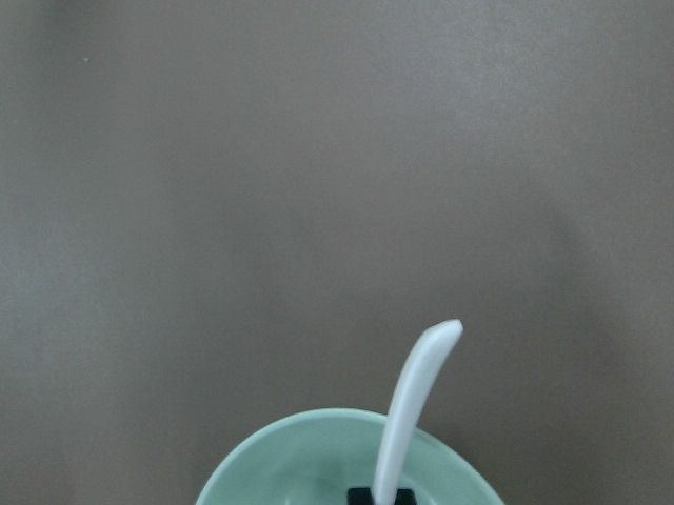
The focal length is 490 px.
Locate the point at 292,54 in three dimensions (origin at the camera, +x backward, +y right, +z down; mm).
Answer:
(-283, -27, -115)

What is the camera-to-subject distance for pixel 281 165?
0.27 metres

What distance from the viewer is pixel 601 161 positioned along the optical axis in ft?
0.71

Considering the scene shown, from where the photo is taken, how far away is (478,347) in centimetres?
22.1

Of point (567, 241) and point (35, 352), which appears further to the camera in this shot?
point (35, 352)

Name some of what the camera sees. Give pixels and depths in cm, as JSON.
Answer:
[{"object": "bowl", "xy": [295, 463], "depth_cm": 20.2}, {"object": "handle", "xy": [416, 399], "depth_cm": 17.4}]

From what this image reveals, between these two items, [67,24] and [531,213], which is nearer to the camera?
[531,213]

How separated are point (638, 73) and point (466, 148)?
82 mm

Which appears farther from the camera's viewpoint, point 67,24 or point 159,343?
point 67,24

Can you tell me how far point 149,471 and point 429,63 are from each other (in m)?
0.27

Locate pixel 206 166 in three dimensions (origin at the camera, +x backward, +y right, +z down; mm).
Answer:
(-288, -78, -50)

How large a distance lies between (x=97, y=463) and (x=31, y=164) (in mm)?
206

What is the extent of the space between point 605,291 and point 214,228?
200 millimetres

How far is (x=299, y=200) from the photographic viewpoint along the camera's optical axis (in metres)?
0.26

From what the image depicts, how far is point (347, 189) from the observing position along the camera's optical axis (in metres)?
0.26

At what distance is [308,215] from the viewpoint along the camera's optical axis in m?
0.26

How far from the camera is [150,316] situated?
0.925 feet

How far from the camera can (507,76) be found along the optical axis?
0.785 feet
